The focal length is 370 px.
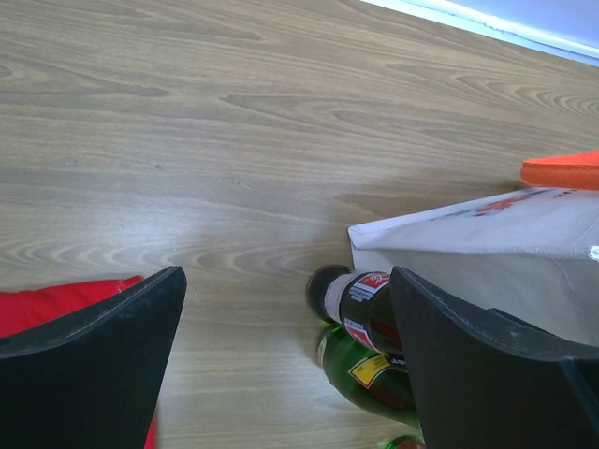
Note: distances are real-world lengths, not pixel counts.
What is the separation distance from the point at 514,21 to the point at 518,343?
563mm

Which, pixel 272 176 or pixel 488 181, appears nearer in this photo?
pixel 272 176

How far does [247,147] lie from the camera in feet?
1.25

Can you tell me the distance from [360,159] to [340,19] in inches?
6.42

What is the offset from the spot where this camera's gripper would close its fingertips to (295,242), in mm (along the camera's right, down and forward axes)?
(-1, -4, 242)

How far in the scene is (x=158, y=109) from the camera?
35.9 cm

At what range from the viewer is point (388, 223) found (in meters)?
0.42

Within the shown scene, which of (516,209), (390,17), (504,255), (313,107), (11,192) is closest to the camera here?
(504,255)

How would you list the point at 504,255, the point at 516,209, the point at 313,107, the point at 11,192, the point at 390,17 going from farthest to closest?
the point at 390,17 > the point at 313,107 > the point at 11,192 > the point at 516,209 > the point at 504,255

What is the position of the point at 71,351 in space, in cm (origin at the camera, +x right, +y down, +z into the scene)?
(-4.9, 2.6, 7.7)

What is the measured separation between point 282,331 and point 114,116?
0.886 ft

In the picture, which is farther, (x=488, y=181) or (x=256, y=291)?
(x=488, y=181)

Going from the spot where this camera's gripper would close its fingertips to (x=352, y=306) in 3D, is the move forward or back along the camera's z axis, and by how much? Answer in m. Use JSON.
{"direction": "forward", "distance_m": 0.127}

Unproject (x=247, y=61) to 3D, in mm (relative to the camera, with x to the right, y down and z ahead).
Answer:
(-58, -177, 385)

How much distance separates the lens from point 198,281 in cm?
36.4

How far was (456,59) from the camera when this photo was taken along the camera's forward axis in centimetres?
45.7

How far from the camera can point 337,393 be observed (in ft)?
1.30

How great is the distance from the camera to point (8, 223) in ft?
1.06

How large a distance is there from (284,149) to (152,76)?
14.8 cm

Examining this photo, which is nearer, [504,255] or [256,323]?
[504,255]

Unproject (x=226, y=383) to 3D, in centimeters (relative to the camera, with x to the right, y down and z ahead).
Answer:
(-7.6, 15.5, 36.6)

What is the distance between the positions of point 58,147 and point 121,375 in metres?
0.32

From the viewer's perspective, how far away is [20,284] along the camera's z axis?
0.32 metres

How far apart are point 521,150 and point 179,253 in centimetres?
44.6

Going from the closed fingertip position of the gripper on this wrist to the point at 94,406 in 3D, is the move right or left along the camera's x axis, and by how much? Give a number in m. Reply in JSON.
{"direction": "left", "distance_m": 0.042}

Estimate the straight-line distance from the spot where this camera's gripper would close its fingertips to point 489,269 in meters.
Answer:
0.14

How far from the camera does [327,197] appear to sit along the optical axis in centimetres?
40.3
